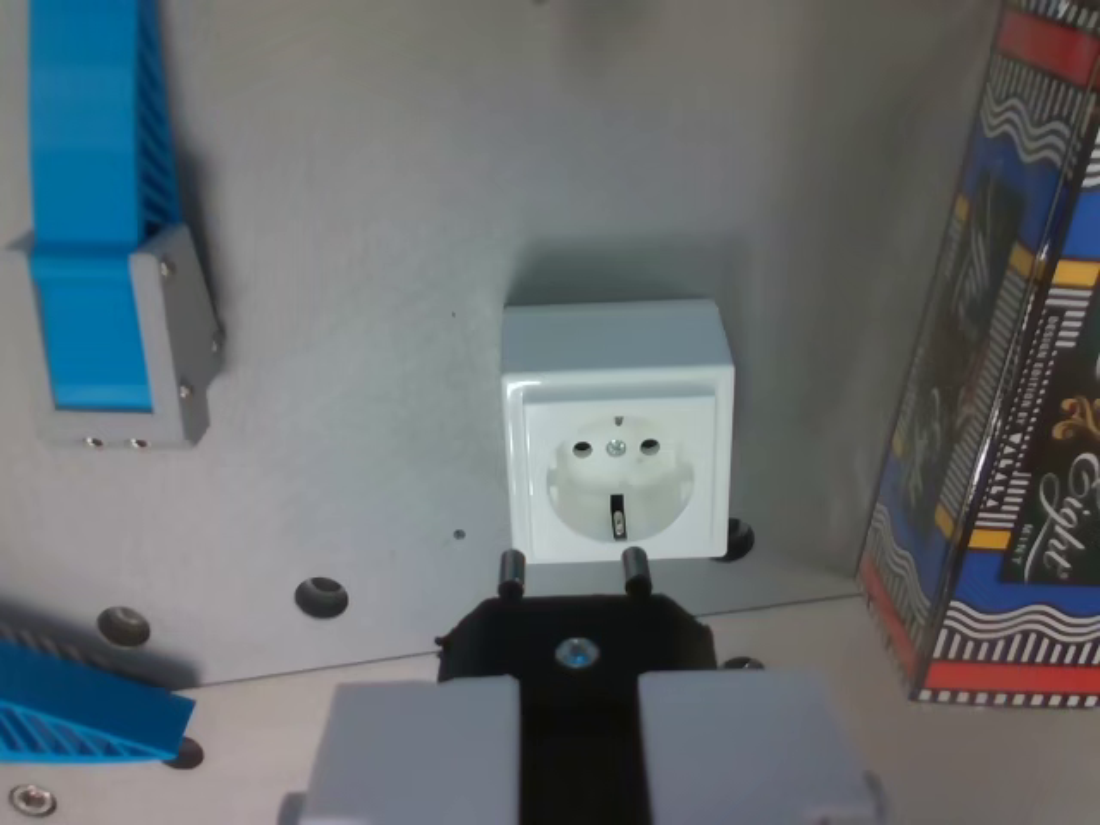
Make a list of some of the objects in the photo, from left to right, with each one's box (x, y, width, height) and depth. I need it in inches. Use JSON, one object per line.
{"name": "blue plastic part", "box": [0, 641, 194, 122], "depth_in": 13.3}
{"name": "blue plastic part", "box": [29, 0, 153, 412], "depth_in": 10.2}
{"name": "white power socket", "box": [502, 301, 232, 263], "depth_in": 10.9}
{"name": "colorful cardboard box", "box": [859, 0, 241, 708], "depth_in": 11.1}

